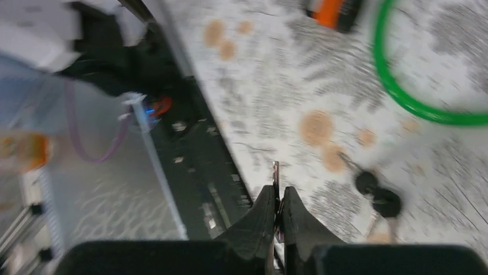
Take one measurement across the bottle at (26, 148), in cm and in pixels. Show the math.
True span ≈ 8.5 cm
Endpoints: (26, 131), (26, 171)
Span in pixels = 171 - 131 = 40 px
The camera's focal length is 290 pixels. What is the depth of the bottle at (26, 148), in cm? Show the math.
Distance from the camera = focal length · true span / span in pixels = 290 · 8.5 / 40 = 61.6 cm
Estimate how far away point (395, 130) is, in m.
0.277
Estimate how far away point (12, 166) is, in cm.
57.6
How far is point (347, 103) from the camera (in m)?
0.303
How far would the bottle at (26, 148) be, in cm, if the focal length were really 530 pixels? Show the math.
Distance from the camera = focal length · true span / span in pixels = 530 · 8.5 / 40 = 112.6 cm
